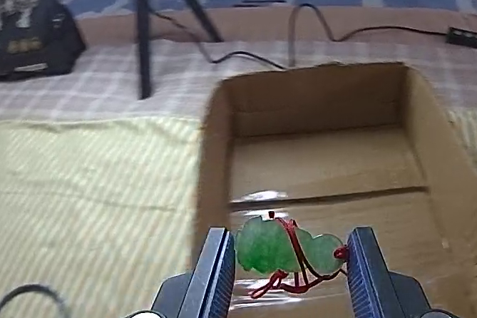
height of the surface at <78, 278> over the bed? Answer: It's 0.0 in up.
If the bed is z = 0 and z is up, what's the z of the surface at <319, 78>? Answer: Its height is 2.1 in.
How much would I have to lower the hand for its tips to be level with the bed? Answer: The drop is 5.7 in.
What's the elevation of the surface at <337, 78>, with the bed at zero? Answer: It's 2.1 in up.
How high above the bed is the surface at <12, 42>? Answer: It's 2.0 in up.
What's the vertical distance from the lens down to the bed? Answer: It's 10.0 in up.
